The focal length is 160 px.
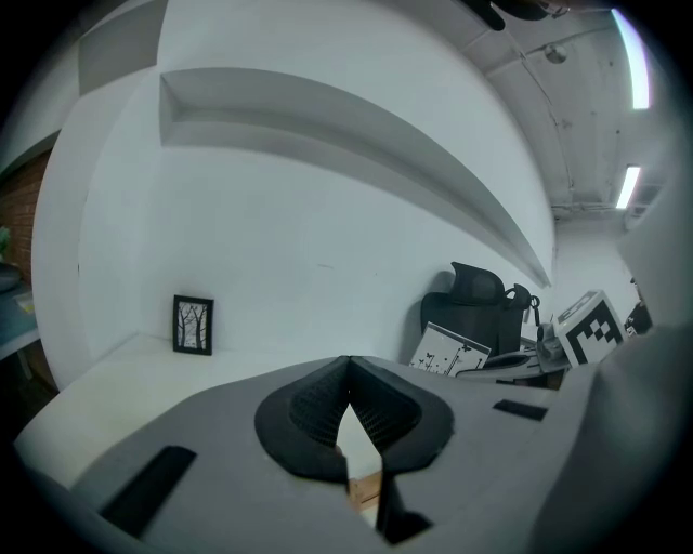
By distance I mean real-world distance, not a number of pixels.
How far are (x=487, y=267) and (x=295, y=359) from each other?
1.151 metres

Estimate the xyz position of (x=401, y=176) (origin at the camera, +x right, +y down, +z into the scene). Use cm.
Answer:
(19.7, -37.2, 53.7)

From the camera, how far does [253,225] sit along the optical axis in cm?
38.6

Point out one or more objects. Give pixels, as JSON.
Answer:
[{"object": "holder", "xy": [368, 490]}]

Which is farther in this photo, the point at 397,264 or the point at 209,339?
the point at 397,264

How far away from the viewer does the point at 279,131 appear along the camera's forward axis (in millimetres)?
367

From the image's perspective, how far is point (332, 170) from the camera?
445mm

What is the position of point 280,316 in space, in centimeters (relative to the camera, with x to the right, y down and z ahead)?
(-19.1, 11.3, 43.8)

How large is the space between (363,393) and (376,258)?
0.475m

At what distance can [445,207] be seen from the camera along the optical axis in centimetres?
64.1

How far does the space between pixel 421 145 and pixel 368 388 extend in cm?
63.6

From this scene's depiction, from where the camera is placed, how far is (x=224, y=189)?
343 mm

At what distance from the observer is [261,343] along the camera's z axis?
0.422 metres

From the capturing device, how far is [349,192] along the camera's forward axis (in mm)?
473

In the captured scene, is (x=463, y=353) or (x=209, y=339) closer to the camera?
(x=463, y=353)

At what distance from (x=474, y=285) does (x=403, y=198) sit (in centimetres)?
45.8

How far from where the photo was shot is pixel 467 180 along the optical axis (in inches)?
20.43

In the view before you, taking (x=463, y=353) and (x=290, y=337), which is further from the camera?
(x=290, y=337)
